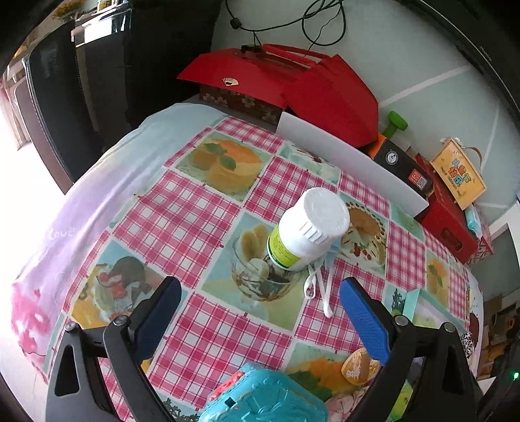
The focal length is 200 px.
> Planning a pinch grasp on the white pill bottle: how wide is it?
5 centimeters
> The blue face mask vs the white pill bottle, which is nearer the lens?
the white pill bottle
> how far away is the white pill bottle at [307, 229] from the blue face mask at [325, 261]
11 centimeters
